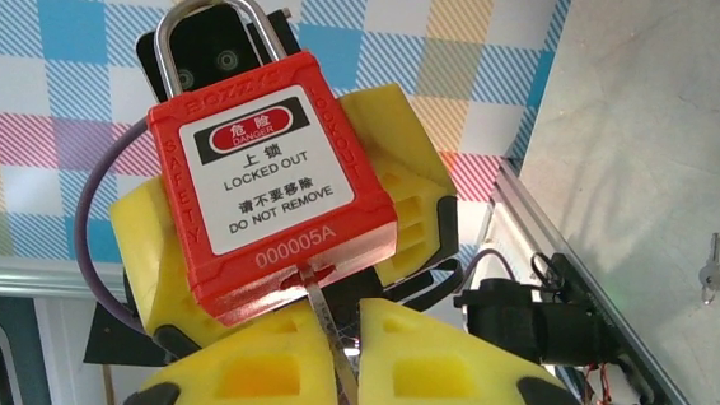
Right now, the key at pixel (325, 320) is 13 mm from the gripper tips.
